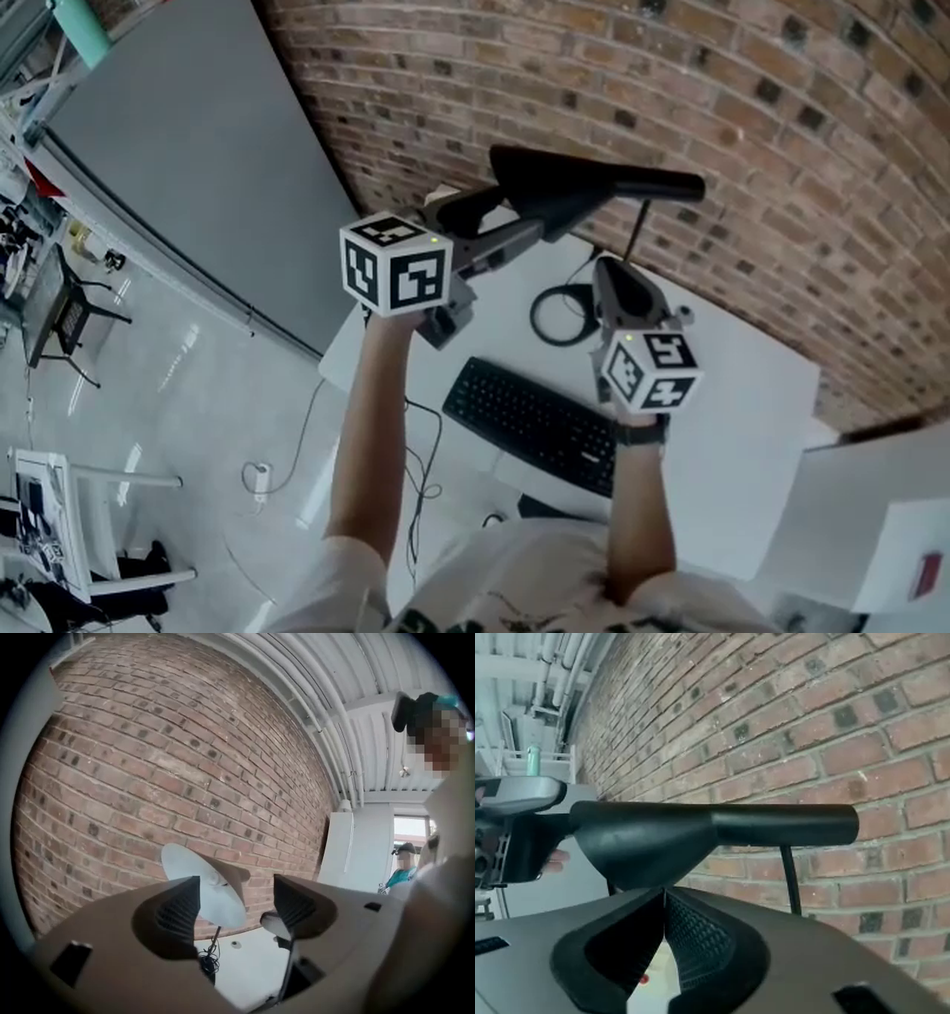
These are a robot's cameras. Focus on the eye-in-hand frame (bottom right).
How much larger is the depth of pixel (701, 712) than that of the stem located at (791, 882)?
22.7 centimeters
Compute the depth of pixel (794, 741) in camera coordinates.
30.9 centimeters
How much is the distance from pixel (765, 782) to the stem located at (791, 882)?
22.0 centimeters
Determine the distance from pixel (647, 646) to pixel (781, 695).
67.2 centimeters
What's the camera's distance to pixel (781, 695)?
30.1 centimeters
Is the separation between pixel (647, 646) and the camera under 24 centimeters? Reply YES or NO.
NO
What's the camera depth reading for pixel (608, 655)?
75.5 centimeters
